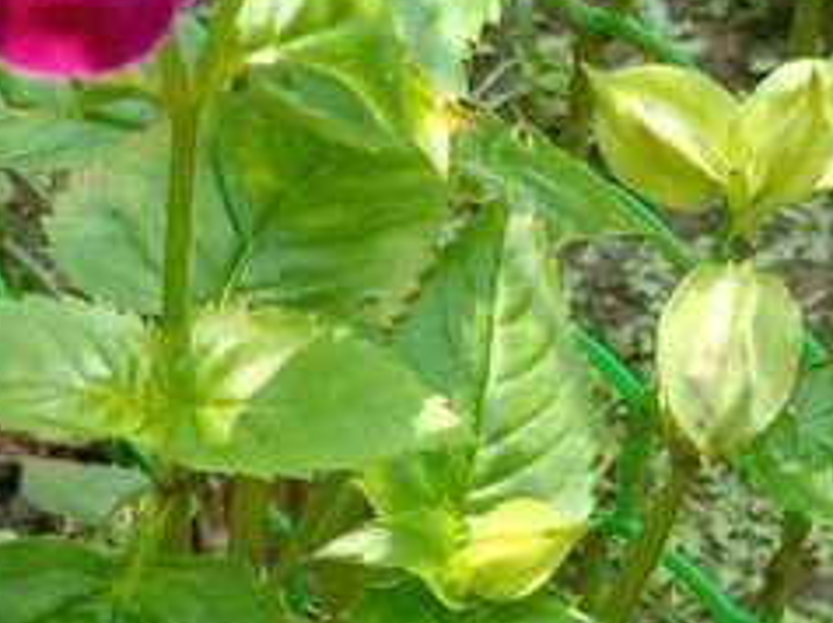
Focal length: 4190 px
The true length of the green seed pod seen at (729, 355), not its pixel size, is 2.2 cm.
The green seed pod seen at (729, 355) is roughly 1.5 cm across.
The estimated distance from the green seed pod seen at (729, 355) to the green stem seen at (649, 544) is 3.1 cm.
